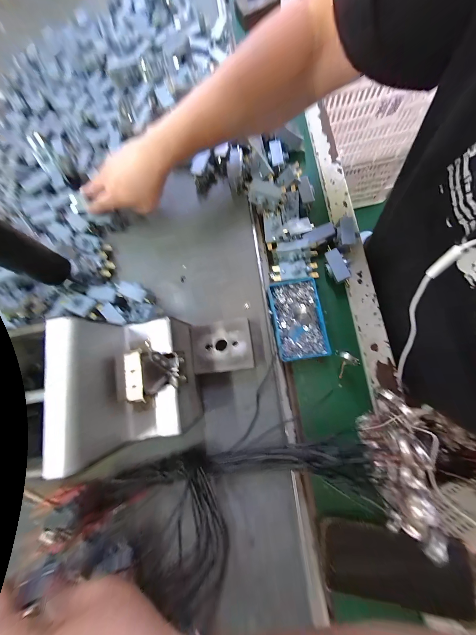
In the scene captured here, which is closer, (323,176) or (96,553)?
(96,553)

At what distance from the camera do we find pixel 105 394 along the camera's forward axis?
0.686ft

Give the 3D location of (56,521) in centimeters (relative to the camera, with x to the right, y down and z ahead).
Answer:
(-19.9, 22.4, 23.0)

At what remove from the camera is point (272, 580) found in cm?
23.7

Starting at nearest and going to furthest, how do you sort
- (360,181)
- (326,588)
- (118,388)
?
(118,388)
(326,588)
(360,181)

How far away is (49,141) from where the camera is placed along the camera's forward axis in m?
0.38

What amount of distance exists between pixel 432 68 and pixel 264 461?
0.44 metres

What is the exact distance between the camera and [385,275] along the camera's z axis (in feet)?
1.00

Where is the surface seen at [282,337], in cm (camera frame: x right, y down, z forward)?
(6.8, 3.0, 32.0)

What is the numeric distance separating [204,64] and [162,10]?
0.591 feet

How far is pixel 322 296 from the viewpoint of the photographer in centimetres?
33.2

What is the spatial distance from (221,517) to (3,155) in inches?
27.94

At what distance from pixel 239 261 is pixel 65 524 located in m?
0.39

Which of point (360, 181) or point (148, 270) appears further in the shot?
point (360, 181)

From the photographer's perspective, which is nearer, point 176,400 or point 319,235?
point 176,400

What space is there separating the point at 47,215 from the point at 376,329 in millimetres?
564

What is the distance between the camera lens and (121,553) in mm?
250

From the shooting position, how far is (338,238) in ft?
1.06

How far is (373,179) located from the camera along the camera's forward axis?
35.38 inches

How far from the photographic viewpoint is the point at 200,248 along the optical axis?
34.0 cm

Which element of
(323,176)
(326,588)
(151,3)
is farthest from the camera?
(151,3)

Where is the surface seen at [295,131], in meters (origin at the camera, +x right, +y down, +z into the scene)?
(0.095, -0.307, 0.345)

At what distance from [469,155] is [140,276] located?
0.40 metres
